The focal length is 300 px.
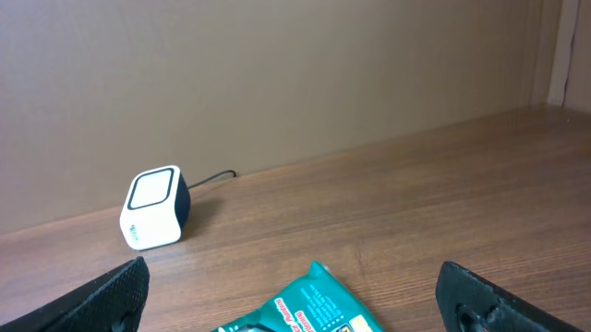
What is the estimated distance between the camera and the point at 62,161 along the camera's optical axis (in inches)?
23.74

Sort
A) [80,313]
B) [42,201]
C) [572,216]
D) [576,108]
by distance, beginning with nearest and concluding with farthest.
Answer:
1. [80,313]
2. [572,216]
3. [576,108]
4. [42,201]

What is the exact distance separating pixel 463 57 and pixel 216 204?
21.35 inches

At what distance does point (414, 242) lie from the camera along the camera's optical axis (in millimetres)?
353

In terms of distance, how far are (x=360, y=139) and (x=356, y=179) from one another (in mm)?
137

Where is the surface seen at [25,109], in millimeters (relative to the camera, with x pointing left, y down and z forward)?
(500, -104, 554)

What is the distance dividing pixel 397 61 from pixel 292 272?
43.1 cm

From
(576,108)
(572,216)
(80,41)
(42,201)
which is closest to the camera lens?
(572,216)

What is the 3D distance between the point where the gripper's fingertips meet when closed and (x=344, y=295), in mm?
202

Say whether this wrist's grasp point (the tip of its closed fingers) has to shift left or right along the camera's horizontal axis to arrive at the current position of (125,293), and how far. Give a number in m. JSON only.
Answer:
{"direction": "left", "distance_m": 0.046}

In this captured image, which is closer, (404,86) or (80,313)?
(80,313)

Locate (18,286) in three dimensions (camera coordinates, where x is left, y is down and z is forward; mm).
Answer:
(425, 189, 462)

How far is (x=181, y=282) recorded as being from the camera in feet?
1.260

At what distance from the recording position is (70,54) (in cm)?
52.0

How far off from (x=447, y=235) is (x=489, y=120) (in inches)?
14.90

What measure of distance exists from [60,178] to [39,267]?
19.8 cm

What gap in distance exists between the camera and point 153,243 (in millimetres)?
465

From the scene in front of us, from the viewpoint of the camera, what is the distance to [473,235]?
0.341 meters

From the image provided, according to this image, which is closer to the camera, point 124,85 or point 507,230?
point 507,230

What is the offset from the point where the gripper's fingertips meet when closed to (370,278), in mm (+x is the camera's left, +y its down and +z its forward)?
(-84, 88, 225)

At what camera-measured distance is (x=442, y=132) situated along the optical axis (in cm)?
60.3

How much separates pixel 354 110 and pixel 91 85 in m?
0.494

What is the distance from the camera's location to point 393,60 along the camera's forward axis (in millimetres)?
560

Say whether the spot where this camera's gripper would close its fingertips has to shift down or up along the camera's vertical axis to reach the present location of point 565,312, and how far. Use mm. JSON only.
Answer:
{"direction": "down", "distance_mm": 86}

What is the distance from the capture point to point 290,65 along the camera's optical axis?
1.814 feet

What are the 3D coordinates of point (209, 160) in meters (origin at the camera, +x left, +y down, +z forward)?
(0.174, -0.010, 0.623)

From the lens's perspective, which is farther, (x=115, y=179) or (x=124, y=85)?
(x=115, y=179)
